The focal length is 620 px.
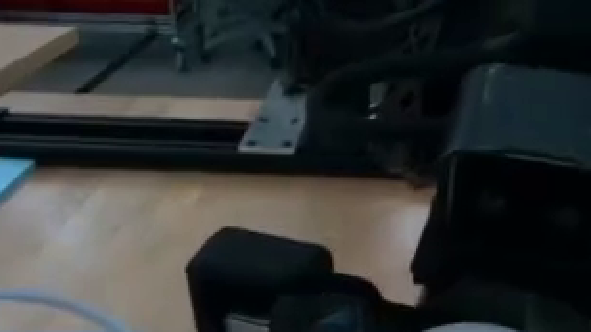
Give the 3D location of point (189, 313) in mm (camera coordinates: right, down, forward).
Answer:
(-63, 90, 383)

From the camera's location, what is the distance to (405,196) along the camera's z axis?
50.8 cm

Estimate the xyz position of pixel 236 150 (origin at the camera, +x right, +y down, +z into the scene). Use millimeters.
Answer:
(-48, -12, 551)

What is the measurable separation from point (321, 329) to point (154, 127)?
0.526 m

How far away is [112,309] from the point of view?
39.1 centimetres

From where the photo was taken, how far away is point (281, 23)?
11.544 feet

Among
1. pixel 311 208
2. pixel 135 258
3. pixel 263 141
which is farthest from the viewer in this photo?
pixel 263 141

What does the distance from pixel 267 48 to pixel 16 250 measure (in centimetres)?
311.5

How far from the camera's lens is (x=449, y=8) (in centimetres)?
26.8

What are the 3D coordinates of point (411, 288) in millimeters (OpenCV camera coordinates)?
(76, 80, 396)

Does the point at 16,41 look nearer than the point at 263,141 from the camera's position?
No

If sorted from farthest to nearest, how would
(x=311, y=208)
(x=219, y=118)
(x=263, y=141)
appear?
(x=219, y=118) → (x=263, y=141) → (x=311, y=208)

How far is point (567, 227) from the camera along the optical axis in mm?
155

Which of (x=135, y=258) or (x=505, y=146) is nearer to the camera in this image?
(x=505, y=146)

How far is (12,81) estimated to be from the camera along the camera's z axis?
2.768 feet

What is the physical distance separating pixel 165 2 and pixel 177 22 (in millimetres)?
110

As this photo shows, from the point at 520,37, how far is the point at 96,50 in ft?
11.786

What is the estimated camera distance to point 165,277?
420 mm

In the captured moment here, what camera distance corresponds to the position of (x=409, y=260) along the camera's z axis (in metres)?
0.427

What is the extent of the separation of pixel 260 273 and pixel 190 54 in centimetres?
335.2

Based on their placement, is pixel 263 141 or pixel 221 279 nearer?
pixel 221 279

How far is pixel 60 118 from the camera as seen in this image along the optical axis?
0.626 m

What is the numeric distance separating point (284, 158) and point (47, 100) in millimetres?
307
